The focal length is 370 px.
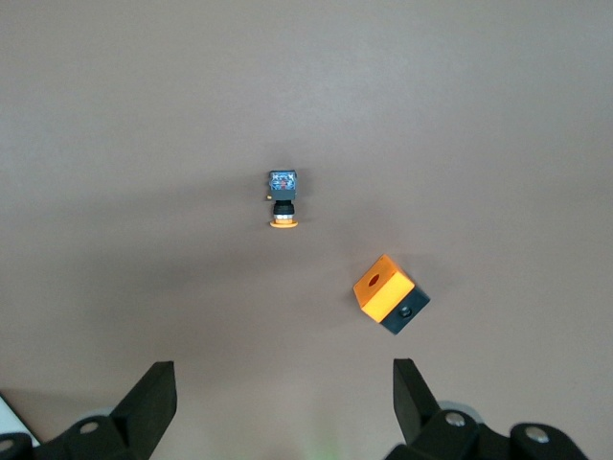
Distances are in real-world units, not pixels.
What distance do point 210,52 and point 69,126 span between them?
0.698 ft

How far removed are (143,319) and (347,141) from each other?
0.405m

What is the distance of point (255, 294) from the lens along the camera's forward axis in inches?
22.17

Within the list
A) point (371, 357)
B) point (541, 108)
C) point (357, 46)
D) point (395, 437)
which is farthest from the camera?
point (395, 437)

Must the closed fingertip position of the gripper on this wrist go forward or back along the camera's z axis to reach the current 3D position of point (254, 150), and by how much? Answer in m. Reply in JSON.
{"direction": "forward", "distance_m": 0.345}

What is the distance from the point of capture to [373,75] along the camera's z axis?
489 millimetres

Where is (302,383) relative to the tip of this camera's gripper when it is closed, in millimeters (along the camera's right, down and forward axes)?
(0, 191, 444)

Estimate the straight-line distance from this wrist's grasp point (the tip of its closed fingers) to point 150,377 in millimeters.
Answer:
56

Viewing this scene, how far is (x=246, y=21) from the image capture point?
0.466 metres

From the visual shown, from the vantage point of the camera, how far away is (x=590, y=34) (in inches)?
19.20

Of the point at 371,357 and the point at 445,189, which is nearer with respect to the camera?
the point at 445,189

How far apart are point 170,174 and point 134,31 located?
0.601 feet

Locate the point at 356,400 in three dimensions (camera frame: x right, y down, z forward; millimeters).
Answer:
(81, 284, 621)

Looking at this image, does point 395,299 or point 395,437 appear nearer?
point 395,299

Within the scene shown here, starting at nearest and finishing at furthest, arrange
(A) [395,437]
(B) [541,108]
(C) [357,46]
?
(C) [357,46] < (B) [541,108] < (A) [395,437]

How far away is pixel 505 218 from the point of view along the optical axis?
549mm

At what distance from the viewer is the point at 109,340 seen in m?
0.571

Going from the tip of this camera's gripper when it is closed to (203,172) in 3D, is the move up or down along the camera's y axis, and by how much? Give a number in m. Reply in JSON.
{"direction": "up", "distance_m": 0.141}

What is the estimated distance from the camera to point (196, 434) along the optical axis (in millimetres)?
624

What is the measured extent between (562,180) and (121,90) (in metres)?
0.630

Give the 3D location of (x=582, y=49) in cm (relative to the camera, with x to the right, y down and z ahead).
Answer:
(36.7, -24.4, 49.2)

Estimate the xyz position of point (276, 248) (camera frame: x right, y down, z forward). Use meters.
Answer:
(-0.047, 0.025, 0.546)

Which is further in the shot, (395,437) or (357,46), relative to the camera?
(395,437)

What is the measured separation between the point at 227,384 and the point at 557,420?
58.4cm

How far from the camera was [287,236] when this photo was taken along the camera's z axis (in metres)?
0.542

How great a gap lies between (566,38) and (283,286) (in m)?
0.515

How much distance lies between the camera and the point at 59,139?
49.3 cm
